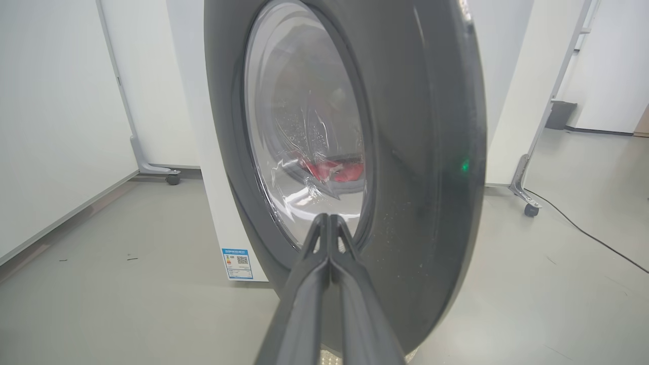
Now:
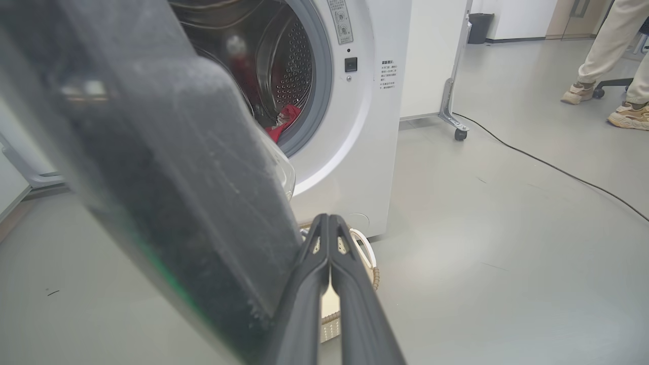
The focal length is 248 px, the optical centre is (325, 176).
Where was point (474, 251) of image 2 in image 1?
[538, 332]
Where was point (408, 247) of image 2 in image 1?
[464, 308]
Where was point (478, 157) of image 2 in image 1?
[550, 238]
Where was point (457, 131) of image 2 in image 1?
[528, 206]
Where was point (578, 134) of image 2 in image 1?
out of view
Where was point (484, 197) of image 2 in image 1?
[554, 280]
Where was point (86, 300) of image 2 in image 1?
[161, 268]
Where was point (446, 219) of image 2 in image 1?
[509, 291]
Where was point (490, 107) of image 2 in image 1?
[566, 191]
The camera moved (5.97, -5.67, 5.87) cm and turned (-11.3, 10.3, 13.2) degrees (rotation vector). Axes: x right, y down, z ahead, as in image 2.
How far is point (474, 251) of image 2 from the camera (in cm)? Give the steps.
Match in image 1: (538, 332)
Lens distortion: too large to triangulate
Estimated depth: about 58.7 cm
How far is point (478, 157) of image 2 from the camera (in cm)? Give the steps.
Match in image 1: (550, 238)
Lens distortion: too large to triangulate
Estimated depth: about 86.4 cm
